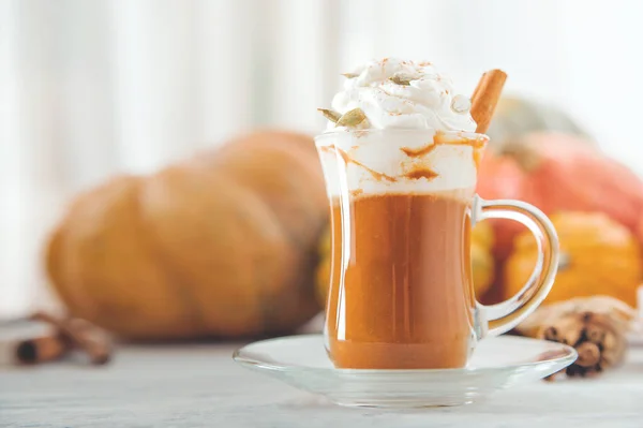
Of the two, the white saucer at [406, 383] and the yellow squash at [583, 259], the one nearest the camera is the white saucer.
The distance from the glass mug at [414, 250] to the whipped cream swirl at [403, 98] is 6.8 cm.
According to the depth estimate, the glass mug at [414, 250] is 55.2 cm from the camera.
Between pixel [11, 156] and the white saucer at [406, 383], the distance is 56.5 cm.
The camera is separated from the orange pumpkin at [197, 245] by 77.1 cm.
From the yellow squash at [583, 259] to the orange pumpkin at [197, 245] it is 23.7 cm.
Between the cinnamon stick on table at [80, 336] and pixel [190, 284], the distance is 8.7 cm.
